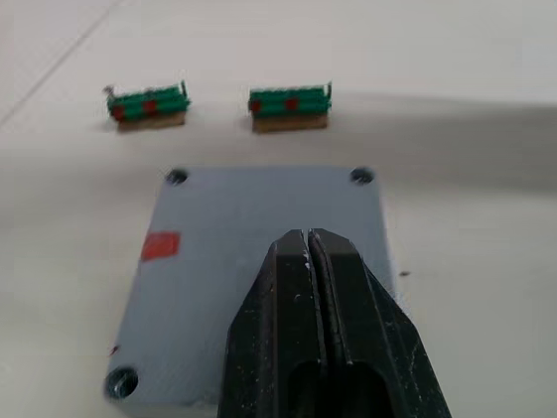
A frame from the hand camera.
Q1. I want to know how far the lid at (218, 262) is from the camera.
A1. 10.7 cm

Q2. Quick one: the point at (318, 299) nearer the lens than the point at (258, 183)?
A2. yep

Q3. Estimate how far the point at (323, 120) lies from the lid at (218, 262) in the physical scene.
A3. 14.8 cm

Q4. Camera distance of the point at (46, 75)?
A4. 28.6 cm

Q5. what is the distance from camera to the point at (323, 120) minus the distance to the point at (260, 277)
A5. 14.7 cm

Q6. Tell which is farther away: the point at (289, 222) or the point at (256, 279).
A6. the point at (289, 222)

